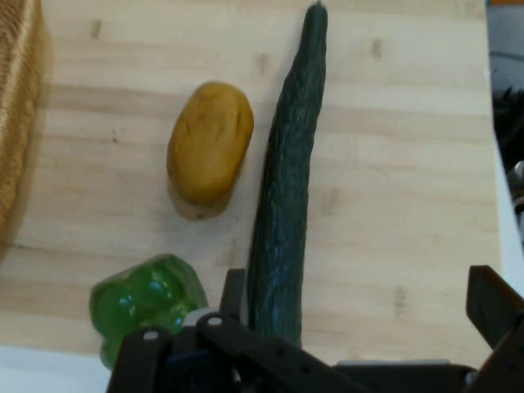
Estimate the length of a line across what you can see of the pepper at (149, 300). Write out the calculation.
Real size: about 6.8 cm
Edge pixels: (97, 330), (195, 275)
Size in pixels = sqrt((195 - 97)^2 + (330 - 275)^2) = 112 px
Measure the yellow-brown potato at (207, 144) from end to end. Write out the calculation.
Real size: about 8.9 cm
Edge pixels: (187, 202), (229, 85)
Size in pixels = sqrt((229 - 187)^2 + (202 - 85)^2) = 124 px
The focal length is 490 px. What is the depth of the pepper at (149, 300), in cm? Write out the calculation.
Depth = focal length * real size / size in pixels = 490 * 6.8 / 112 = 29.8 cm
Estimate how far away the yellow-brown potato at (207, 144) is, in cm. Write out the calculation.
Depth = focal length * real size / size in pixels = 490 * 8.9 / 124 = 35.2 cm
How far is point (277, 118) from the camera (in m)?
0.378
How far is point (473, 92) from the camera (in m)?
0.403
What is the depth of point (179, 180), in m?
0.341
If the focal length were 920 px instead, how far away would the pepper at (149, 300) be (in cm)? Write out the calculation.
Depth = focal length * real size / size in pixels = 920 * 6.8 / 112 = 55.9 cm
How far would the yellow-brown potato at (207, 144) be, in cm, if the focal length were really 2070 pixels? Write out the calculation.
Depth = focal length * real size / size in pixels = 2070 * 8.9 / 124 = 148.6 cm
